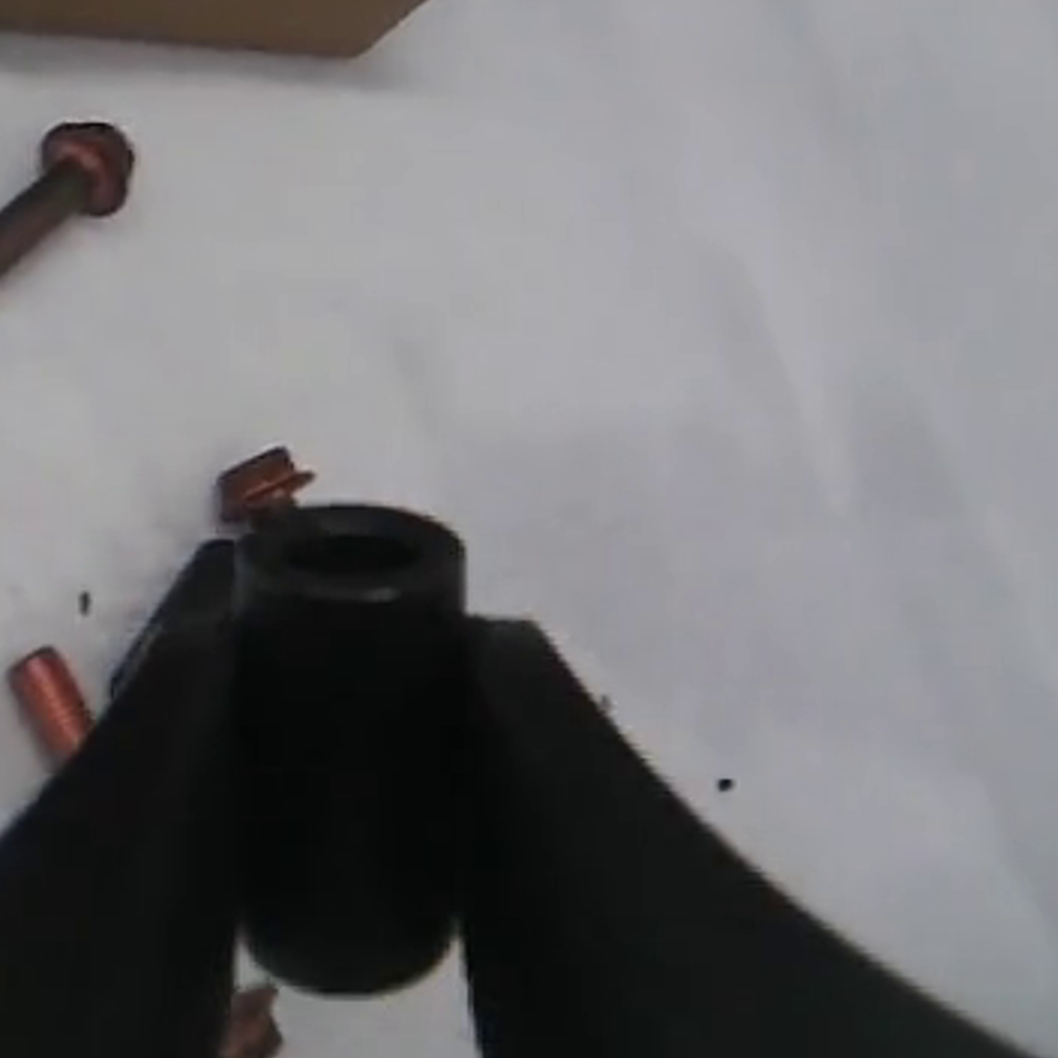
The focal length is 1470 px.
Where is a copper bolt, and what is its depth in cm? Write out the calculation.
Position in the image: (259, 487)
Edge pixels: (216, 502), (300, 470)
Apparent size = √((300 - 216)² + (502 - 470)²) = 90 px
Actual size ≈ 1.7 cm
Depth = focal length · actual size / apparent size = 1470 · 1.7 / 90 = 27.8 cm
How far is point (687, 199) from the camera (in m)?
0.442
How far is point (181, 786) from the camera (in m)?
0.089
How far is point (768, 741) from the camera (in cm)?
35.4
